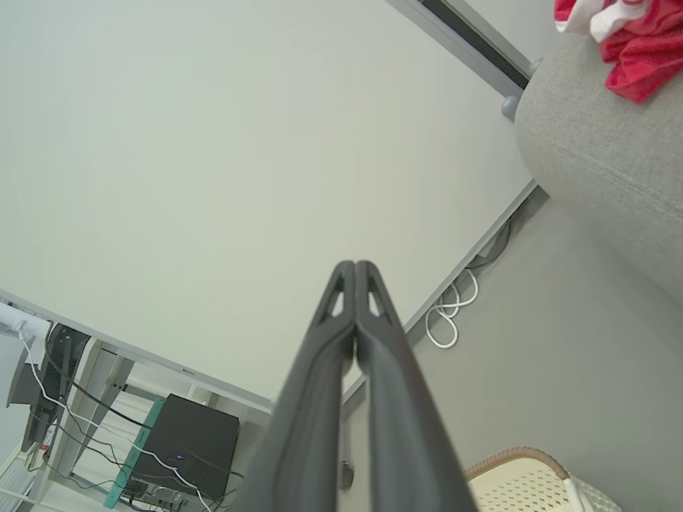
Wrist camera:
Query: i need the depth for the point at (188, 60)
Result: approx. 62.1 centimeters
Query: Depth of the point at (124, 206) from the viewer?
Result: approx. 74.8 centimeters
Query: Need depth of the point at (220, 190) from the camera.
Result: approx. 73.6 centimeters
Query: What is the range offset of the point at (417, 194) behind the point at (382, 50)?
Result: approx. 13.0 centimeters
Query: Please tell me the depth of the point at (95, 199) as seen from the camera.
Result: approx. 73.9 centimeters
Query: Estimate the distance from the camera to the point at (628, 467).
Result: approx. 41.9 centimeters
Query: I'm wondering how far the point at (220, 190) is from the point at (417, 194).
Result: approx. 41.6 centimeters
